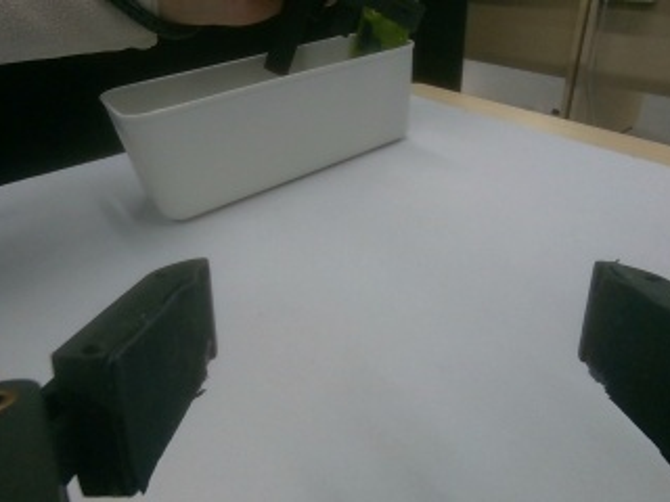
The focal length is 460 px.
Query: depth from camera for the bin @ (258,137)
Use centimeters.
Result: Close to 37.6 centimeters.
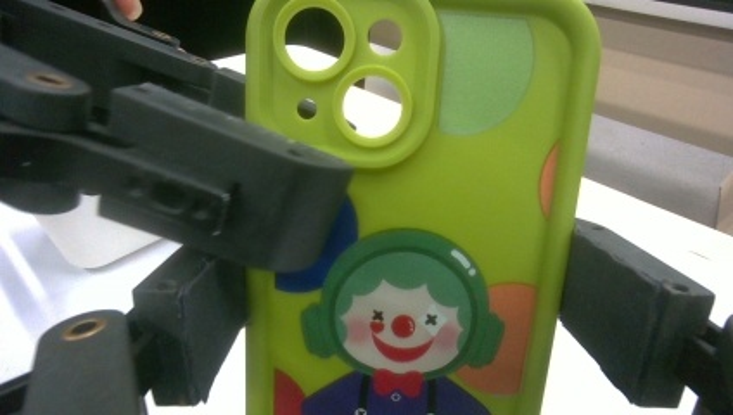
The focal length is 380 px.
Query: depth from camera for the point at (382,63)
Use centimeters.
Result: Close to 7.2 centimeters.
